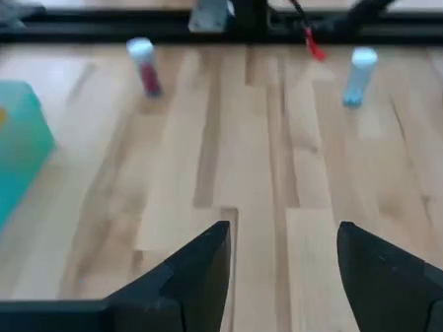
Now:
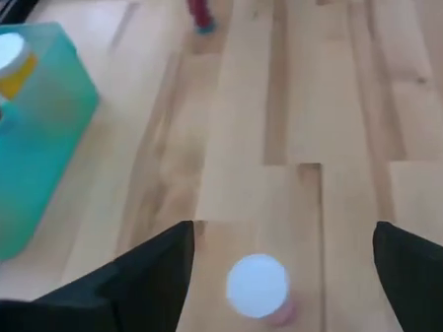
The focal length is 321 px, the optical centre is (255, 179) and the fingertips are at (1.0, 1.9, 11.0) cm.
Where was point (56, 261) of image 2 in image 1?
[3, 287]
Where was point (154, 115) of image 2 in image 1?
[105, 162]
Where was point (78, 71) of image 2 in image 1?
[40, 123]
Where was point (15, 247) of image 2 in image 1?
out of view
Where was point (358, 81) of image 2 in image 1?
[270, 147]
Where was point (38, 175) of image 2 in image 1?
out of view
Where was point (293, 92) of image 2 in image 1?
[221, 151]
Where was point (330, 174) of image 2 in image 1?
[242, 217]
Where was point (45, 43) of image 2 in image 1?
[13, 99]
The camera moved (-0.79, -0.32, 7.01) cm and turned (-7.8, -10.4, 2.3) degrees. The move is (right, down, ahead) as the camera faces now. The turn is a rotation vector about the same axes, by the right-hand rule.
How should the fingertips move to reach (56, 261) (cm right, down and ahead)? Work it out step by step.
Match in image 1: (3, 287)
Lens distortion: small
Without the rotation = (3, 287) rotated by (7.8, 10.4, -2.3) degrees = (96, 239)
Parallax in x = 96 - 56 = 40 px
Pixels from centre = 96 - 255 = -159 px
Depth = (focal length · move right - pixels from centre · move ahead) / parallax = (321 · (-0.79) - (-159) · 7.01) / 40 = (-253.59 - (-1114.59)) / 40 = 861 / 40 = 21.5 cm
Right of the camera ≈ -13.5 cm
Down from the camera ≈ 5.6 cm
Offset = (right, down, depth) - fingertips = (-13.5, 5.6, 21.5) - (1.0, 1.9, 11.0) = (-14.5, 3.7, 10.5) cm
Between the fingers? no
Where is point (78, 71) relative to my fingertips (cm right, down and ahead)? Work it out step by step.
Match in image 1: (40, 123)
Lens distortion: small
Without the rotation = (40, 123) rotated by (7.8, 10.4, -2.3) degrees = (108, 91)
Parallax in x = 108 - 78 = 30 px
Pixels from centre = 108 - 255 = -147 px
Depth = (focal length · move right - pixels from centre · move ahead) / parallax = (321 · (-0.79) - (-147) · 7.01) / 30 = (-253.59 - (-1030.47)) / 30 = 776.88 / 30 = 25.9 cm
Right of the camera ≈ -14.5 cm
Down from the camera ≈ -8.8 cm
Offset = (right, down, depth) - fingertips = (-14.5, -8.8, 25.9) - (1.0, 1.9, 11.0) = (-15.5, -10.7, 14.9) cm
Between the fingers? no
